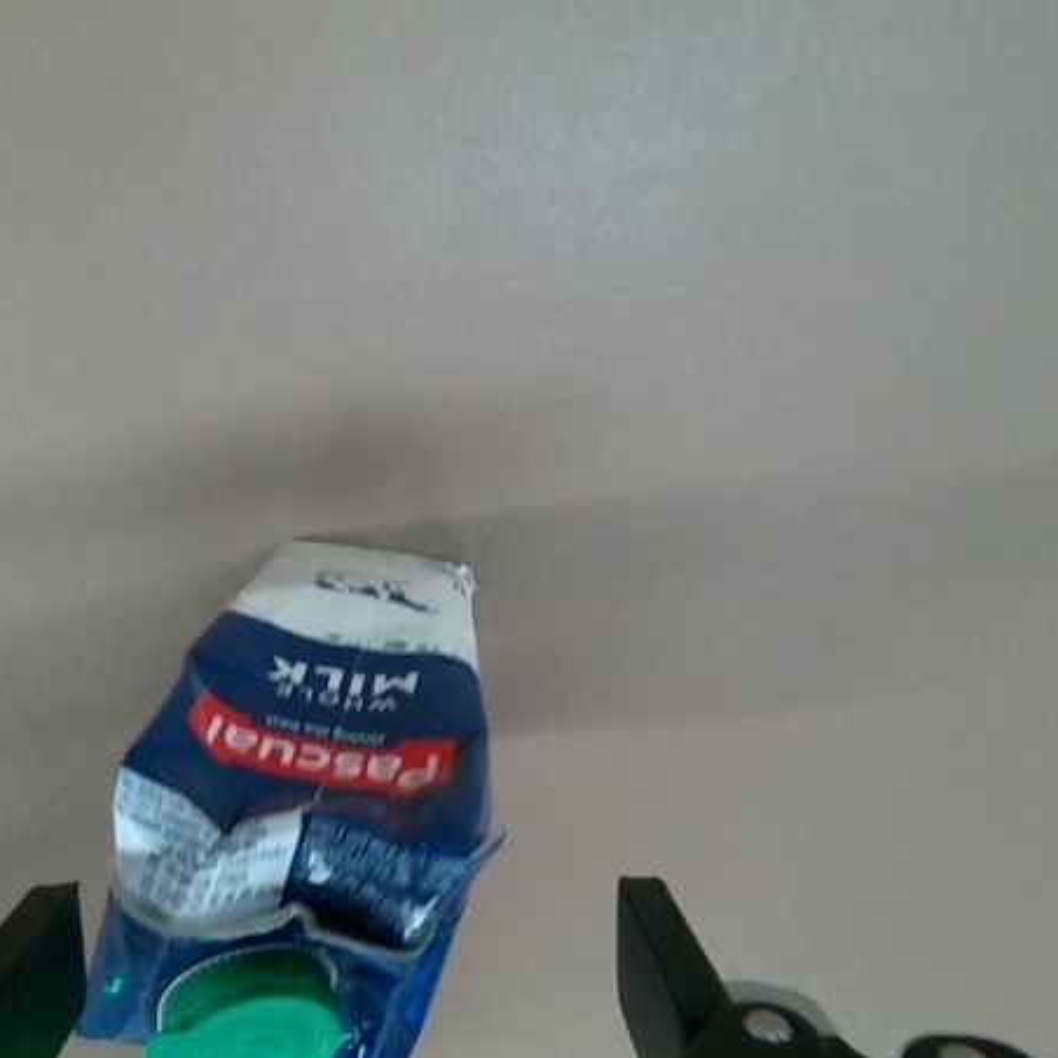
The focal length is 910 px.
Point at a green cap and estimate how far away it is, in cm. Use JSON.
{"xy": [251, 1028], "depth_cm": 17.0}
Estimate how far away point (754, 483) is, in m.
0.330
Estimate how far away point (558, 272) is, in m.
0.311
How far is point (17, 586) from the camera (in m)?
0.351
